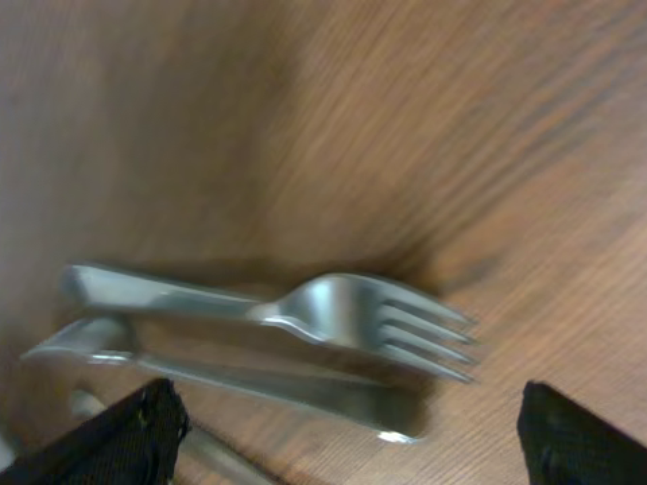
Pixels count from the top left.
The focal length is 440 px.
To protect a centred gripper from the handle at pixel column 107, row 288, on which side should a bumper pad go, left or right?
left
To group a napkin with the handle at pixel column 107, row 288, which side of the photo, left or right, should it be placed on?
left
